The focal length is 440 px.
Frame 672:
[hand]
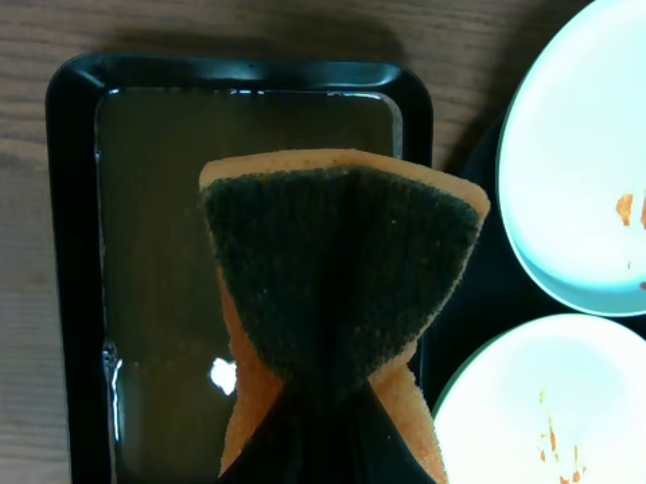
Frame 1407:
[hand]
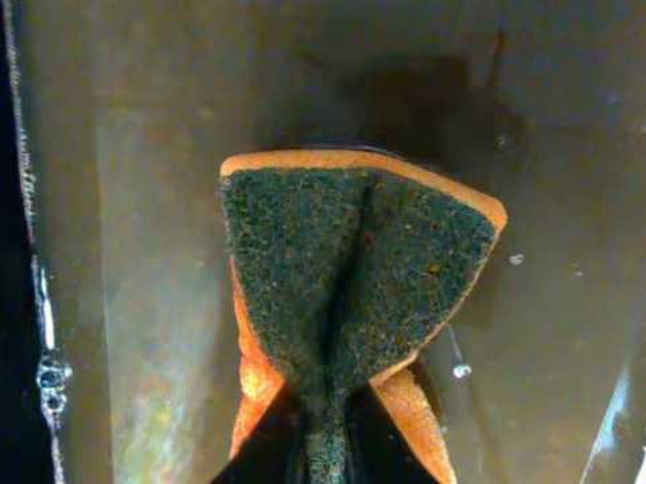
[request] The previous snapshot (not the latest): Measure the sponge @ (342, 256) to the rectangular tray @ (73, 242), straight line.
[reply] approx. 19.3 cm
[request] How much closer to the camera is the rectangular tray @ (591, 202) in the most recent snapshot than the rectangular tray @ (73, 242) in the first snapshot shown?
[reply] 12.7 cm
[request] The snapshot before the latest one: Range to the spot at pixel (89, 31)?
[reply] approx. 24.1 cm
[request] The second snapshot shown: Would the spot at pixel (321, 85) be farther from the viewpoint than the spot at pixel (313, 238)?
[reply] yep
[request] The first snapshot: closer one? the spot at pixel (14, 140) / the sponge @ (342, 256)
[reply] the sponge @ (342, 256)
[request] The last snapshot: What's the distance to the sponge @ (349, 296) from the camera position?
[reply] approx. 7.9 cm
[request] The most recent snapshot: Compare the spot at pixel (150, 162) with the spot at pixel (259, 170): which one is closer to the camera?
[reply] the spot at pixel (259, 170)
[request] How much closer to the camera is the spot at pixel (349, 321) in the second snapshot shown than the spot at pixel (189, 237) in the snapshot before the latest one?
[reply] 17.5 cm
